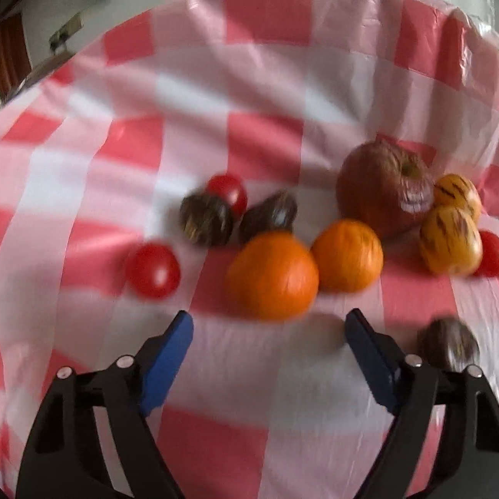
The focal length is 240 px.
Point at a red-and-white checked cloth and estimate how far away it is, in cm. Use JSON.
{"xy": [265, 92], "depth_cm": 13.8}
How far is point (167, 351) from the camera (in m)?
0.080
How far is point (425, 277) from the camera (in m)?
0.133
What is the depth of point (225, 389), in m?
0.105
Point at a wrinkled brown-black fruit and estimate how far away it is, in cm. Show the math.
Pixel: (276, 213)
Edge pixels: (240, 222), (296, 208)
Size in pixels = sqrt((296 - 240)^2 + (222 - 208)^2) = 58 px
True size: about 3.5 cm
Depth = focal length * true size / size in pixels = 240 * 3.5 / 58 = 14.5 cm
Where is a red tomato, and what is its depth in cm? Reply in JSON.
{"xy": [152, 269], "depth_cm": 12.2}
